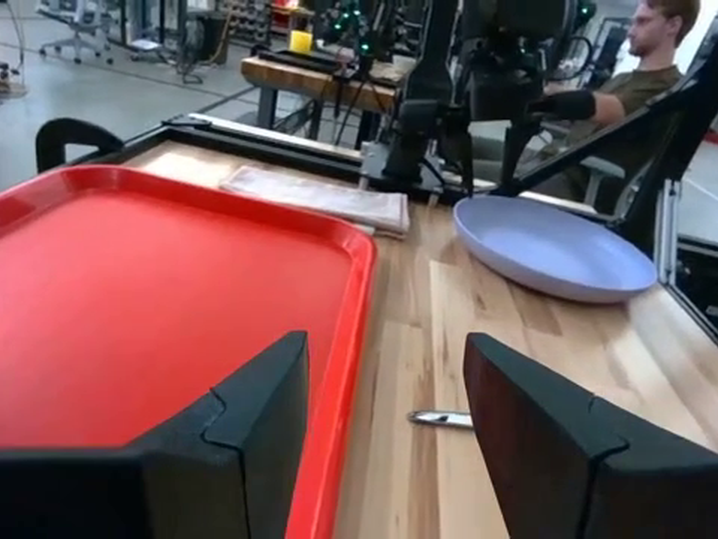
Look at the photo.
Distance from point (x=437, y=163) to point (x=482, y=488) (cm)?
53.9 centimeters
How far do you reckon point (x=371, y=337) is from point (x=157, y=413) (cm)?
18.2 centimeters
From the camera's point of view, which is nearer: point (x=477, y=487) or point (x=437, y=163)?
Point (x=477, y=487)
Is point (x=482, y=488) less than 57 centimeters away from where the picture was taken? Answer yes or no.
Yes
Depth estimate for point (x=89, y=277), please. In cm, please.
39.8 centimeters
Compute the depth of point (x=371, y=337) in camera coordinates. In cm, please.
41.2 centimeters
What's the z-distance of point (x=157, y=413) from the camera (cm)?
29.4 centimeters
